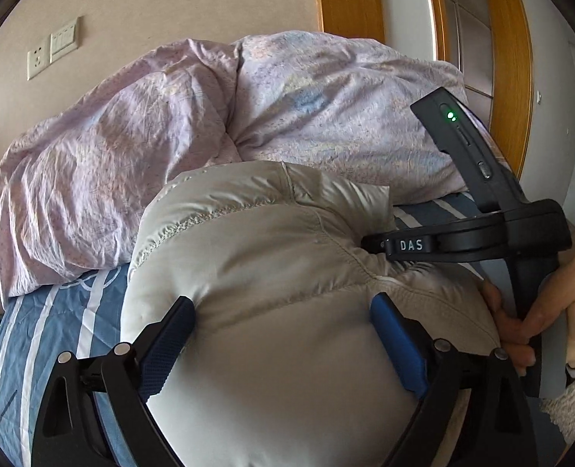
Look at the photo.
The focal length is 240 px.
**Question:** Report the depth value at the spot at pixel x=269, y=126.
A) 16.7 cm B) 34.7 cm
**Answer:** B

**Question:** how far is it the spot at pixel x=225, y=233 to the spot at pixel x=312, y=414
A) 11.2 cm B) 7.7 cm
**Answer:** A

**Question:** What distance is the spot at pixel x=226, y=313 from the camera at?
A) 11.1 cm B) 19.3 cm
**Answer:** A

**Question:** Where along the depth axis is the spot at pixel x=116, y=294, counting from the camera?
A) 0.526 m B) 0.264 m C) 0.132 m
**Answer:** B

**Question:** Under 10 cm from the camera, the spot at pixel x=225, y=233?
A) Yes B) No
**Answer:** B

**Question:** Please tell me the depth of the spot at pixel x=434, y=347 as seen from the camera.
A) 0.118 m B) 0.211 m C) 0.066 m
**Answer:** C

